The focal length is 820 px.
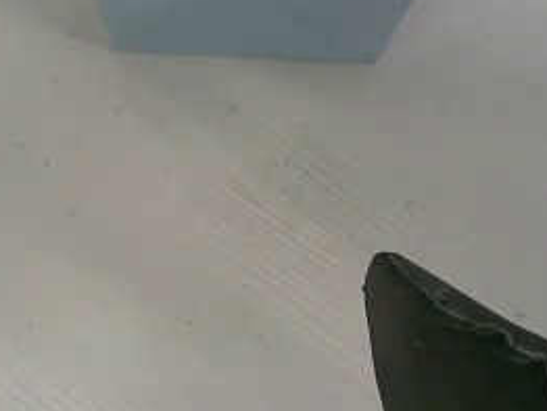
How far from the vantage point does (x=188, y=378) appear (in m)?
0.33

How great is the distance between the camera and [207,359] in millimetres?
332

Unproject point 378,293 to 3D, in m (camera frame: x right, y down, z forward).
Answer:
(0.018, 0.015, 0.148)

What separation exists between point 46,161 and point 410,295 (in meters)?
0.24

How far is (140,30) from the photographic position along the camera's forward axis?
32.0 centimetres

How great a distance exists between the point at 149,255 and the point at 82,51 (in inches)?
3.65

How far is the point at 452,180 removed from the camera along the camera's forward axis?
13.60 inches

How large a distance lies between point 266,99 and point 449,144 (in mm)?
78

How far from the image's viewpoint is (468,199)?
345 mm

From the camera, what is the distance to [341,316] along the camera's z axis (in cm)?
33.7

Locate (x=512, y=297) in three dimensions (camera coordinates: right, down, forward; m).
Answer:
(0.094, 0.037, 0.341)

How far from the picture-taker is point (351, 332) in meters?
0.34

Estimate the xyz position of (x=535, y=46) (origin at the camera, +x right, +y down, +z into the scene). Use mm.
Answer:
(108, -67, 354)

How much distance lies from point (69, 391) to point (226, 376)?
0.06 meters

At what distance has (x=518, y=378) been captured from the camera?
0.09m

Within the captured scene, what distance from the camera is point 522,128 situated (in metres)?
0.35

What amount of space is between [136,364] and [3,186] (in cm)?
9.3

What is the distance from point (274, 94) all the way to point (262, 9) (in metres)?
0.06
